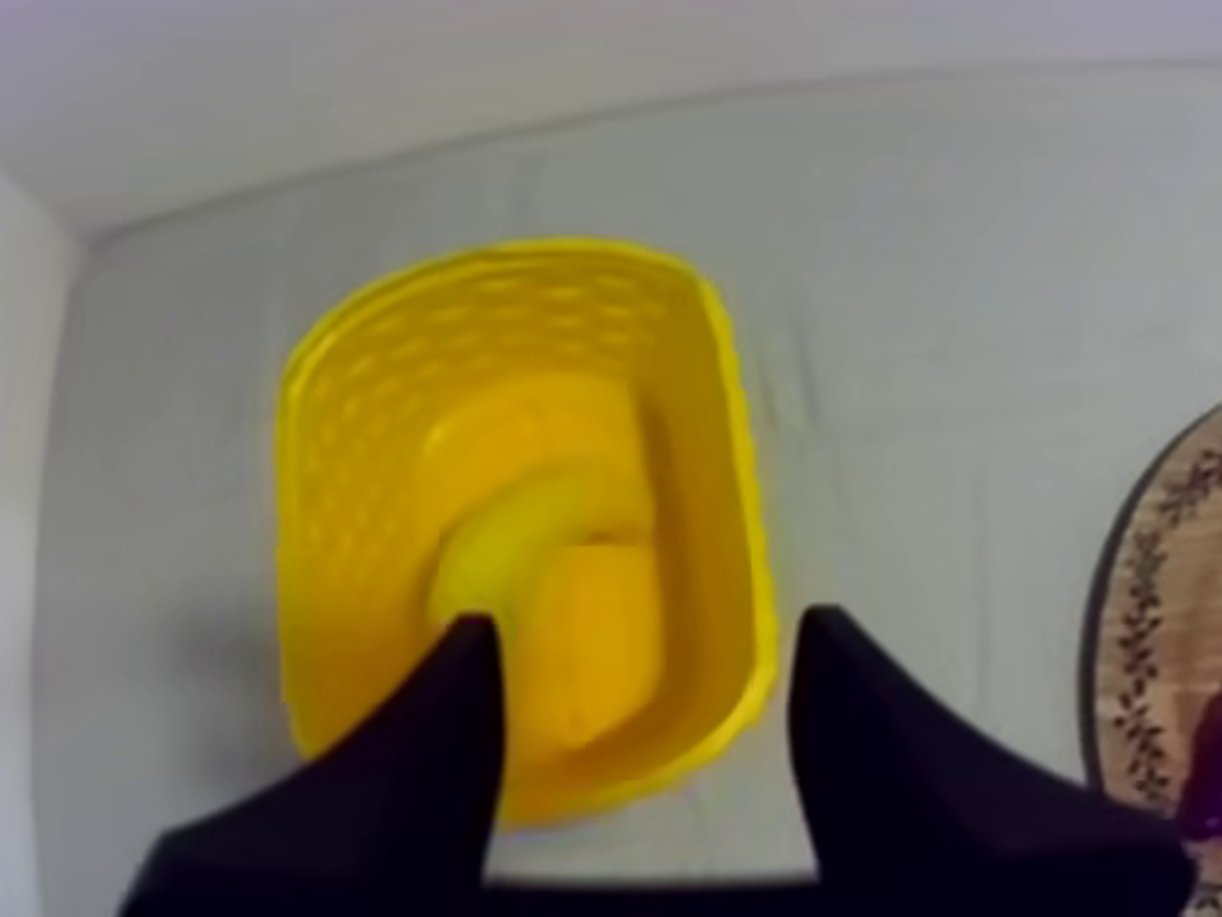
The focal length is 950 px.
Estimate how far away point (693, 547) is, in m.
0.42
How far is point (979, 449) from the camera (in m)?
0.46
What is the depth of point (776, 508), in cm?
46.3
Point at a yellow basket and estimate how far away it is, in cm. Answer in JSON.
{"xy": [510, 388], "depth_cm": 47.7}
